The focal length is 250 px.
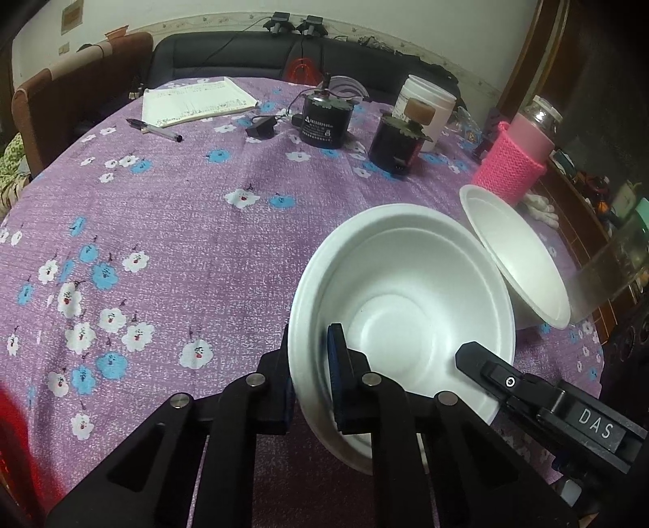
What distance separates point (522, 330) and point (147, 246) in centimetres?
32.6

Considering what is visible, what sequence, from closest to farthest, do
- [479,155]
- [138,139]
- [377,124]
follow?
1. [138,139]
2. [377,124]
3. [479,155]

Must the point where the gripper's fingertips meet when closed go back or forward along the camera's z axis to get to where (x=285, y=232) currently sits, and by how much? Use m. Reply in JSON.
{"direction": "forward", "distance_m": 0.048}

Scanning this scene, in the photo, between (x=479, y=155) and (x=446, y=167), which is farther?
(x=479, y=155)

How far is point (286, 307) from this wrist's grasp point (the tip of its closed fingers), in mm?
24

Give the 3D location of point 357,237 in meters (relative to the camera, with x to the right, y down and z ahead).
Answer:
(0.023, -0.014, 0.123)

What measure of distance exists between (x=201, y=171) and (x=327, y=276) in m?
0.173

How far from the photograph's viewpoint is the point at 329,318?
4.73 inches

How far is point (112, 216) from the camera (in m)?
0.154

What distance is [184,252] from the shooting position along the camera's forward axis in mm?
153

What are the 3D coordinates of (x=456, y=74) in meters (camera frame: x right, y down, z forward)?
(0.906, -1.194, 1.014)

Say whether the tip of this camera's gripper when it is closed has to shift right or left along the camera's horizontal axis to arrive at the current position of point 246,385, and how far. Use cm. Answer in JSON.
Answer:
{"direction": "left", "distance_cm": 2.1}

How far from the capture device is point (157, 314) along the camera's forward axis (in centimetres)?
12.5

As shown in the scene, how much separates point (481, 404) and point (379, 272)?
0.099 m

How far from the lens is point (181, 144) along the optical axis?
0.229 metres

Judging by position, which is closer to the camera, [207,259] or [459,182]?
[207,259]

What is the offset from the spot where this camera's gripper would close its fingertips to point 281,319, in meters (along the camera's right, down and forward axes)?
(-0.017, -0.005, 0.011)

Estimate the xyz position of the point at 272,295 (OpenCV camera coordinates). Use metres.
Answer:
(-0.024, 0.018, 0.148)

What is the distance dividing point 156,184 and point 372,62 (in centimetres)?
131.2

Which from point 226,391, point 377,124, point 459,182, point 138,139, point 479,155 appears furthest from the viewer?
point 479,155

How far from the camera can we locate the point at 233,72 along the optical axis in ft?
3.025

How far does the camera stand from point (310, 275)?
0.344 feet

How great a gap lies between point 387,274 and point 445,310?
4.8 centimetres

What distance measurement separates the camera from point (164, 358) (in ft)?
0.367

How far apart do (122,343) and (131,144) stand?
0.245 m

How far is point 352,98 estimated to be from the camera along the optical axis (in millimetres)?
248
